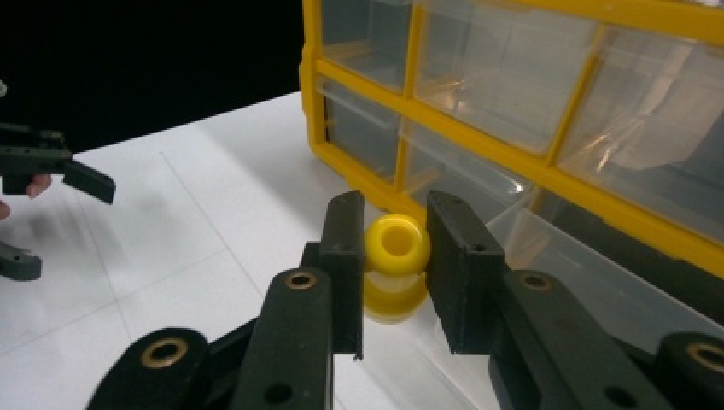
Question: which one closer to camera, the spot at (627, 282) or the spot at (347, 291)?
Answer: Between the spot at (347, 291) and the spot at (627, 282), the nearer to the camera turns out to be the spot at (347, 291).

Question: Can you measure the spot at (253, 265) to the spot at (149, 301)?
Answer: The distance of the spot at (253, 265) from the spot at (149, 301) is about 0.083 meters.

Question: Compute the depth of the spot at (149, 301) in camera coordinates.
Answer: From the viewpoint of this photo, the spot at (149, 301) is 0.289 meters away.

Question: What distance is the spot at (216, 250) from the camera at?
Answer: From the viewpoint of this photo, the spot at (216, 250) is 0.331 meters away.

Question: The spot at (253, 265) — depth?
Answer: The distance from the camera to the spot at (253, 265) comes out to 0.319 meters.

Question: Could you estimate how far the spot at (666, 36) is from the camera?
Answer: The spot at (666, 36) lies at roughly 0.161 meters from the camera.

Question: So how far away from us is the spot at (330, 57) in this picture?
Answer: The depth of the spot at (330, 57) is 0.355 meters.

